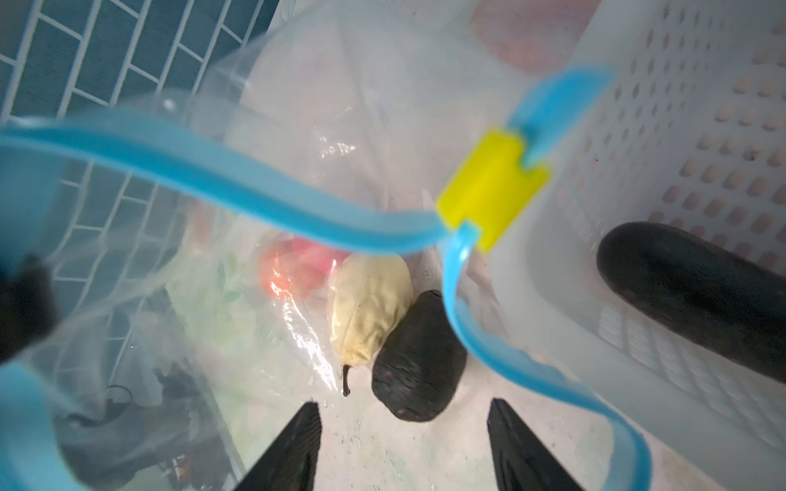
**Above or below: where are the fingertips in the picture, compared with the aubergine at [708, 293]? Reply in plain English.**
In the picture, the fingertips are below the aubergine at [708, 293].

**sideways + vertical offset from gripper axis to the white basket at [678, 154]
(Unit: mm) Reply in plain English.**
Move the gripper 170 millimetres right and 64 millimetres up.

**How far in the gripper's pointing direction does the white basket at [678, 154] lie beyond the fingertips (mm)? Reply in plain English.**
112 millimetres ahead.

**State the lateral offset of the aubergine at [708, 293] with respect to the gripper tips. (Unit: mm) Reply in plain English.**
138 millimetres right, approximately.

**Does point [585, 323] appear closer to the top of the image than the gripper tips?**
Yes.

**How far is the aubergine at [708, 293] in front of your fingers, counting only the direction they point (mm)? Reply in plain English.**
The aubergine at [708, 293] is 40 millimetres ahead.

